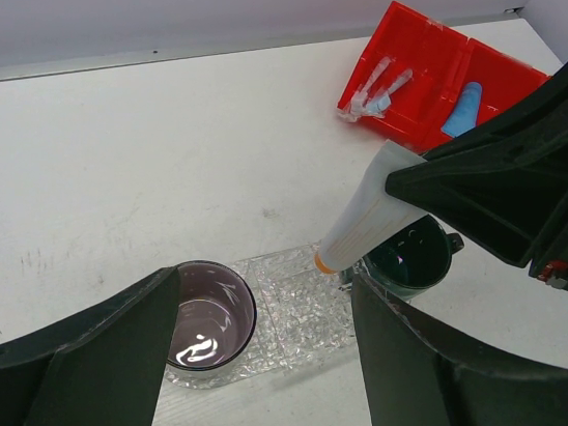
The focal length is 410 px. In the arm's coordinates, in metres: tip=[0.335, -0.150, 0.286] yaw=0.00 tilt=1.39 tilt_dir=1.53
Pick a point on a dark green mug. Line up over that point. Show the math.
Dark green mug: pixel (412, 260)
Going straight down, the gripper lands at: (226, 369)
Gap right in the image ≈ 0.196 m
Gap up in the image ≈ 0.133 m
Image right, in the arm's axes = (cos(yaw), sin(yaw)) = (cos(0.00), sin(0.00)) = (1.000, 0.000)
Image up, in the arm's axes = (-sin(yaw), cos(yaw)) = (0.000, 1.000)
Move = gap right × image right + gap up × image up = 0.196 × (1.000, 0.000) + 0.133 × (0.000, 1.000) = (0.196, 0.133) m
New position = tip + move = (0.335, -0.150) + (0.196, 0.133) = (0.531, -0.017) m
Length of the move = √(0.196² + 0.133²) = 0.237 m
Lined up to begin with (within 0.02 m)? 0.237 ≥ 0.02, so no
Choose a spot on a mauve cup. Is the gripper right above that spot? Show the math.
Mauve cup: pixel (216, 319)
Going straight down, the gripper lands at: (226, 369)
Gap right in the image ≈ -0.009 m
Gap up in the image ≈ 0.059 m
Image right, in the arm's axes = (cos(yaw), sin(yaw)) = (cos(0.00), sin(0.00)) = (1.000, 0.000)
Image up, in the arm's axes = (-sin(yaw), cos(yaw)) = (0.000, 1.000)
Move = gap right × image right + gap up × image up = -0.009 × (1.000, 0.000) + 0.059 × (0.000, 1.000) = (-0.009, 0.059) m
New position = tip + move = (0.335, -0.150) + (-0.009, 0.059) = (0.326, -0.091) m
Length of the move = √((-0.009)² + 0.059²) = 0.060 m
Lined up (within 0.02 m)? 0.060 ≥ 0.02, so no
